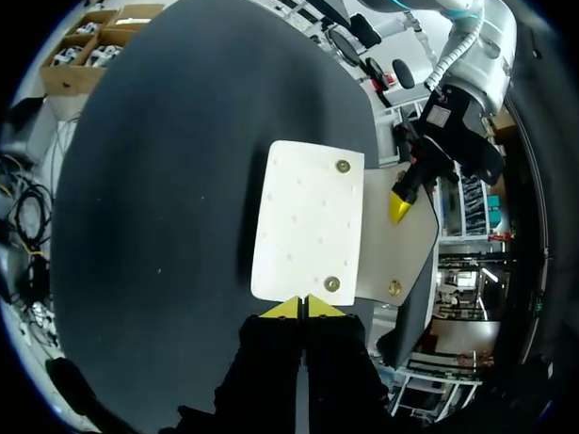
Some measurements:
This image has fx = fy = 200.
Please verify whether the lens is less than 20 inches from the spot at (311, 158).
[a] No
[b] Yes
Answer: [b]
How far away does the spot at (303, 205) sit from the point where this was shot?
[a] 9.2 inches
[b] 4.9 inches
[c] 2.6 inches
Answer: [a]
Please report the distance between the lens and the spot at (448, 356).
[a] 29.8 inches
[b] 65.5 inches
Answer: [b]
How far away from the viewer does the spot at (458, 308) sit?
[a] 38.4 inches
[b] 217.0 inches
[c] 68.4 inches
[d] 121.8 inches
Answer: [d]
Which has the lower depth value, the spot at (414, 143) or the spot at (216, 110)?
[a] the spot at (414, 143)
[b] the spot at (216, 110)
Answer: [a]
What's the z-distance of the spot at (214, 201) from the camera?
[a] 5.1 inches
[b] 9.4 inches
Answer: [b]
